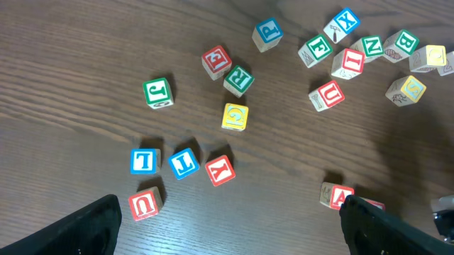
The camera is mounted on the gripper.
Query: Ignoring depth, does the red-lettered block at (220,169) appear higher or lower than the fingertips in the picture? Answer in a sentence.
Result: In the picture, the red-lettered block at (220,169) appears higher than the fingertips.
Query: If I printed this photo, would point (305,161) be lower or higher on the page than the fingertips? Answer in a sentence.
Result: Point (305,161) is higher in the photo.
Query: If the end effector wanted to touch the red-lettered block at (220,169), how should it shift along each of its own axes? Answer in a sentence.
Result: You'd move 0.4 inches to the left, 4.0 inches down and 6.4 inches forward.
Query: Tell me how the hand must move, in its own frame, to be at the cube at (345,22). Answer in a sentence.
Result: In the gripper's own frame, the offset from the fingertips to the cube at (345,22) is 6.4 inches to the right, 2.5 inches up and 11.1 inches forward.
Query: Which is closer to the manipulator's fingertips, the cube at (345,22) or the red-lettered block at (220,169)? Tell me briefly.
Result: The nearer one: the red-lettered block.
